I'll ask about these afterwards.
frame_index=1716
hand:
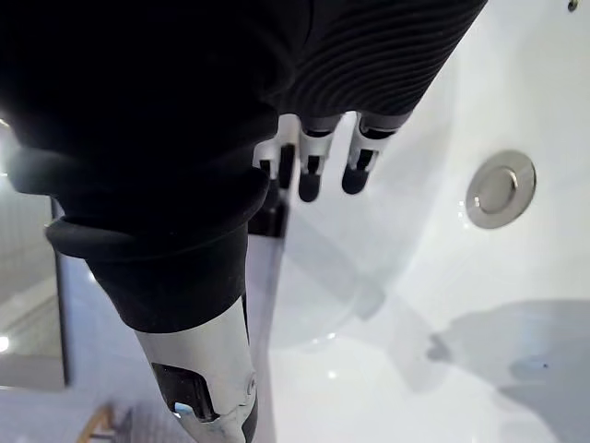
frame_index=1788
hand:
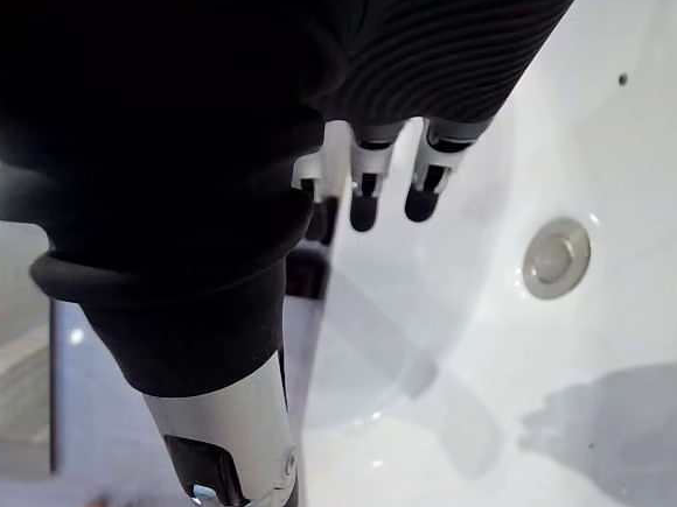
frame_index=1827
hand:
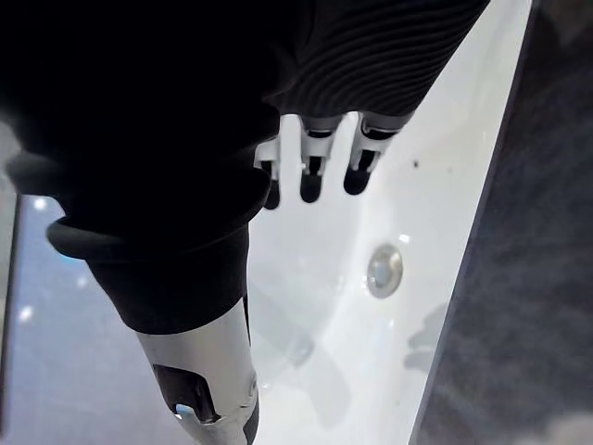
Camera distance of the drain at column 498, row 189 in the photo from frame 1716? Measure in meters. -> 0.194 m.
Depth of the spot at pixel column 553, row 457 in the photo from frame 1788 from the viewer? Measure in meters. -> 0.177 m.
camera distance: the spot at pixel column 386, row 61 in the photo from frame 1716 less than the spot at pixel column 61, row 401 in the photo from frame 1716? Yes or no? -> Yes.
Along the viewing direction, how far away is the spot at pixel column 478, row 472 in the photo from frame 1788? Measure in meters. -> 0.221 m.
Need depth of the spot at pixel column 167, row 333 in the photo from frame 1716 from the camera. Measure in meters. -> 0.062 m.
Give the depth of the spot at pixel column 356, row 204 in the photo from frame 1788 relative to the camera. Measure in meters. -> 0.173 m.
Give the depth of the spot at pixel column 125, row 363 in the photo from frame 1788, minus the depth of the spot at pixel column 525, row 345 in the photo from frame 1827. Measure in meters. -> -0.049 m.
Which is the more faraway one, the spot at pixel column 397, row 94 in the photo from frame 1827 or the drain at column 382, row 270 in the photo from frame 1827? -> The drain at column 382, row 270 in the photo from frame 1827.
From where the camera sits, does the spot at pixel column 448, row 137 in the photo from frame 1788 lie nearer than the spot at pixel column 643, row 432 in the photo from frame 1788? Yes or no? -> Yes.
